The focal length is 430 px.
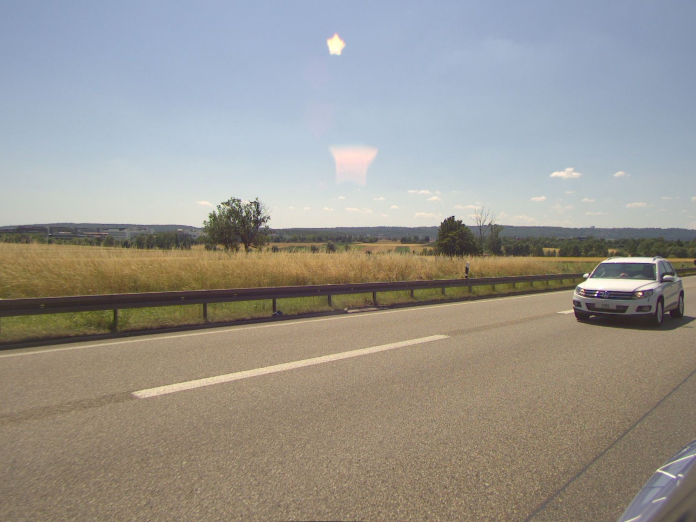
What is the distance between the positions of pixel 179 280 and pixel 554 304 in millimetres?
12189

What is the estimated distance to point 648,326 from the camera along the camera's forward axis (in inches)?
402

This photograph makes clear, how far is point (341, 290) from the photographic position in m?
12.8

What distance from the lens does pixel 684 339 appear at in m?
8.41

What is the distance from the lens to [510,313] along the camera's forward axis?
12389 mm

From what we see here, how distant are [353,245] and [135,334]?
12766 millimetres

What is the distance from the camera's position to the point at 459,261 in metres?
28.6

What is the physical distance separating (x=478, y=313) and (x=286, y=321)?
539 cm

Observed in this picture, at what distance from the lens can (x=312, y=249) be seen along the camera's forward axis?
2207cm

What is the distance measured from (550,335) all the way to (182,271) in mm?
10038

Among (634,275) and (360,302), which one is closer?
(634,275)

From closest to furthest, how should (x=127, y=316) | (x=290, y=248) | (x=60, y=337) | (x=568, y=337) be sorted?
(x=60, y=337), (x=568, y=337), (x=127, y=316), (x=290, y=248)

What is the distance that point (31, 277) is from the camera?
11144mm

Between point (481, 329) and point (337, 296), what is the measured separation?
19.2 ft

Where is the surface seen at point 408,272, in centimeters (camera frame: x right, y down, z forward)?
(284, 53, 2073)

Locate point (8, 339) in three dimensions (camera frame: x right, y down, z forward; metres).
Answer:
(-5.87, 1.30, 7.16)

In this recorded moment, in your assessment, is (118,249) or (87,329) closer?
(87,329)

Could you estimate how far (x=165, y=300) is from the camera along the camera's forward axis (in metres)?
9.20

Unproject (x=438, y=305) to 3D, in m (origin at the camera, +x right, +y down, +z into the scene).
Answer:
(3.02, 1.42, 14.65)

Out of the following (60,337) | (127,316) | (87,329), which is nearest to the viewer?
(60,337)

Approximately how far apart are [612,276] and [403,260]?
11.8 meters

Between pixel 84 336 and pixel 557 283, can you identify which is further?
pixel 557 283

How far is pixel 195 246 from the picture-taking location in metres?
17.3
